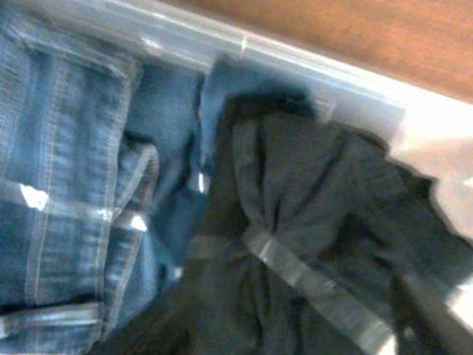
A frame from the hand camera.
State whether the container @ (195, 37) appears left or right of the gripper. The container @ (195, 37)? left.
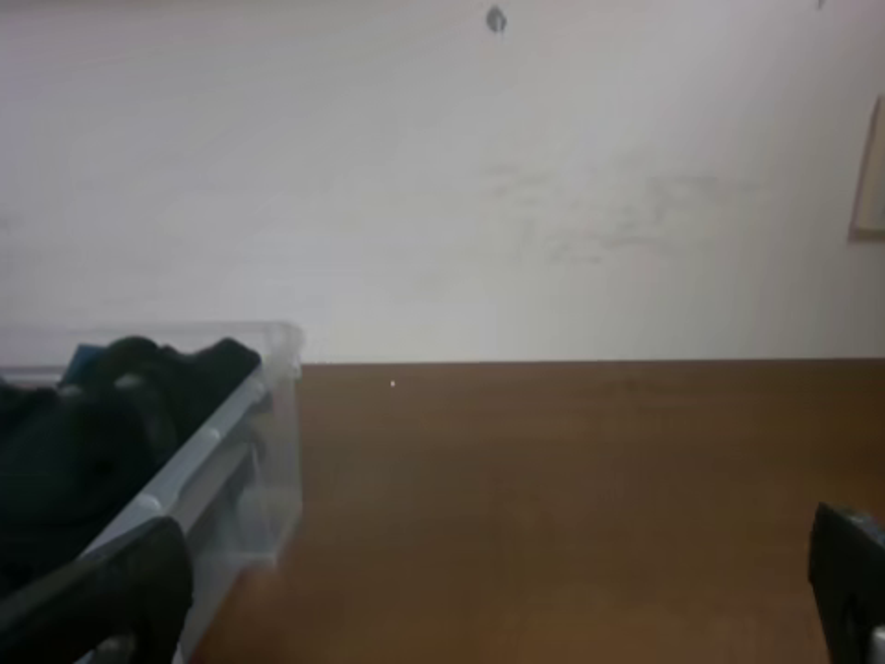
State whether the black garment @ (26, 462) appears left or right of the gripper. The black garment @ (26, 462)? left.
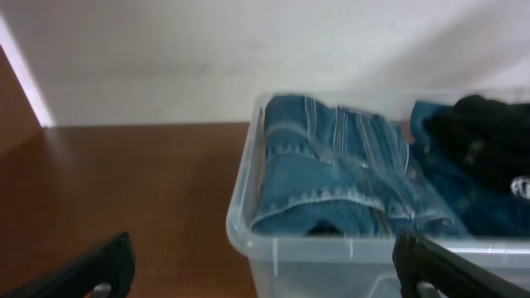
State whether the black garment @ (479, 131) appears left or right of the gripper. The black garment @ (479, 131)? right.
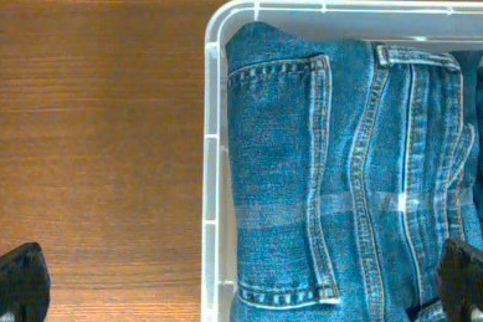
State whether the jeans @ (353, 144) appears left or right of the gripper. The jeans @ (353, 144)? right.
